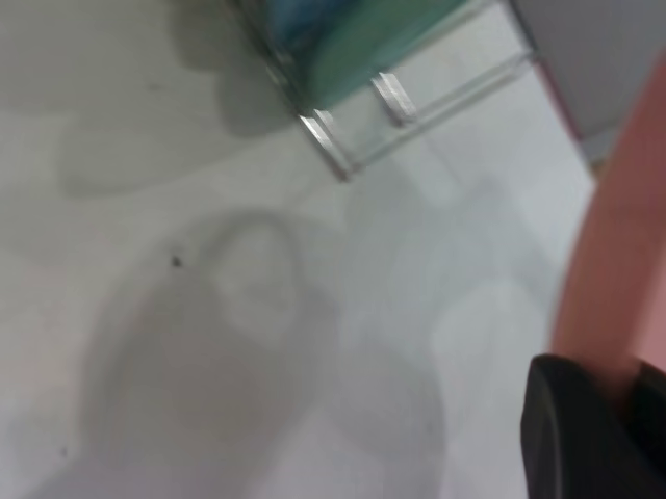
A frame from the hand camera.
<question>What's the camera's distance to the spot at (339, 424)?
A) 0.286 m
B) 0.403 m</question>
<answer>A</answer>
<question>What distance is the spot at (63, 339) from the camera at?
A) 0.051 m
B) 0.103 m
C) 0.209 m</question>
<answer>C</answer>
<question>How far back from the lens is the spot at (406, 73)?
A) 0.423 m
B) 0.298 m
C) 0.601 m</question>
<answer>A</answer>
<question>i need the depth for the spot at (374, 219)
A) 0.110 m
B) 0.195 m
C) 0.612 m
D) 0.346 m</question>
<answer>D</answer>
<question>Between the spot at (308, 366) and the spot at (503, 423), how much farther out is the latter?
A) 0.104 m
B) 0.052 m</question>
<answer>A</answer>
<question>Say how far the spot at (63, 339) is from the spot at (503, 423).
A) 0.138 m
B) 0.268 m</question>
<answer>B</answer>
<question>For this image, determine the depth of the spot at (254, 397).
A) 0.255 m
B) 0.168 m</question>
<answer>A</answer>
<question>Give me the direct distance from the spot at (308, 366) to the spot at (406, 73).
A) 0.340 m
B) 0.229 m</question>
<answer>B</answer>
